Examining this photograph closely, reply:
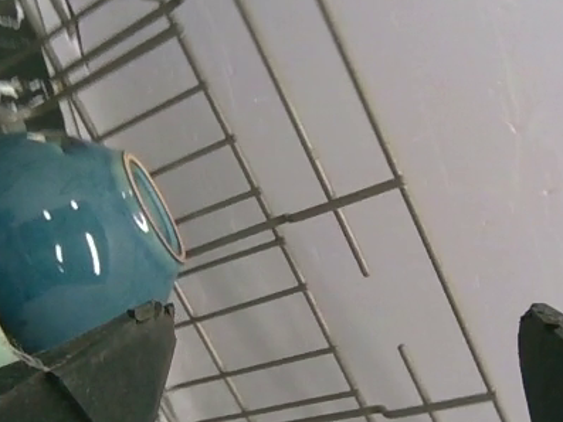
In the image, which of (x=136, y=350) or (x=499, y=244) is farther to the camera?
(x=499, y=244)

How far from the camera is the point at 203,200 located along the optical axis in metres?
0.429

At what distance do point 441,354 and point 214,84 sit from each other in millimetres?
229

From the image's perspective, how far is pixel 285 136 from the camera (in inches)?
15.79

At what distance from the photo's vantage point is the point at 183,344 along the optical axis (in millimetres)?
446

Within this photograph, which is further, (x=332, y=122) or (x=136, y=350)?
(x=332, y=122)

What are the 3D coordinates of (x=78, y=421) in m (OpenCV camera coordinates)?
(-0.033, 0.035, 0.105)

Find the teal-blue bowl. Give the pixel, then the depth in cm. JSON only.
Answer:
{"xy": [56, 238], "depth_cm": 27.7}

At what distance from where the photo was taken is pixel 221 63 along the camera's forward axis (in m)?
0.418

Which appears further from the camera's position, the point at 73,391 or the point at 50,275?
the point at 50,275

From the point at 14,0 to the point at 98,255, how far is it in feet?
0.762

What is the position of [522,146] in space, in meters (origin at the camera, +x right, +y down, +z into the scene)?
(0.135, -0.037, 0.332)

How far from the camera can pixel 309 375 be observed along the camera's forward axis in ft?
1.336

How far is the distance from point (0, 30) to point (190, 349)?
0.795 ft

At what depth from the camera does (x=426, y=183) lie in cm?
36.0

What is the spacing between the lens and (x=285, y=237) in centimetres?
40.2

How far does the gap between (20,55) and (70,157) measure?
0.177 m

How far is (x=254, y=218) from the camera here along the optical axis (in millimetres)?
411
